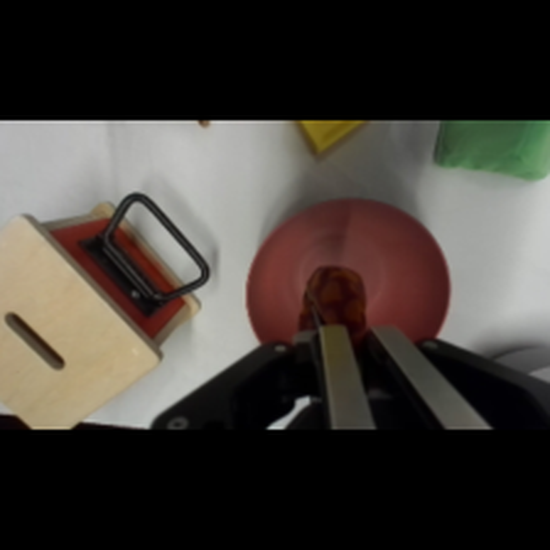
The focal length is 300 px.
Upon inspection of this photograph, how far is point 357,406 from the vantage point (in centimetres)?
7.6

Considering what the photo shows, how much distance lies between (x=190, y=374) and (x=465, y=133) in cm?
37.5

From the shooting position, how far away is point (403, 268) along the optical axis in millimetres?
281

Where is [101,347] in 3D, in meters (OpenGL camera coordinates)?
(-0.141, -0.056, -0.240)

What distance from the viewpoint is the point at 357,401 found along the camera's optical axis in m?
0.078

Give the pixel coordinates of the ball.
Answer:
(335, 293)

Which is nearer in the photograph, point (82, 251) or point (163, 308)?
point (82, 251)

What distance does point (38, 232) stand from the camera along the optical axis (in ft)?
0.710

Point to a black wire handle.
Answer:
[153, 251]

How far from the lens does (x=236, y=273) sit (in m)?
0.323

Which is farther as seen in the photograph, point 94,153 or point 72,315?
point 94,153

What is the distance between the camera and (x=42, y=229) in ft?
0.726

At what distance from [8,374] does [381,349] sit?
312mm

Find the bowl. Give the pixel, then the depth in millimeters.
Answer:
[394, 263], 288 millimeters

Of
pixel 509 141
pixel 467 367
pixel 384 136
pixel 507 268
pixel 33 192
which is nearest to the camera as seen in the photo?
pixel 467 367

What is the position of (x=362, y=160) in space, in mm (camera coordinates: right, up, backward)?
(81, 111, -278)

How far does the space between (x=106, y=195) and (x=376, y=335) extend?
0.312 metres

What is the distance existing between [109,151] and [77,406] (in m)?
0.243

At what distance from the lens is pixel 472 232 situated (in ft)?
0.946

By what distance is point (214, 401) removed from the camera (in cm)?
8.5
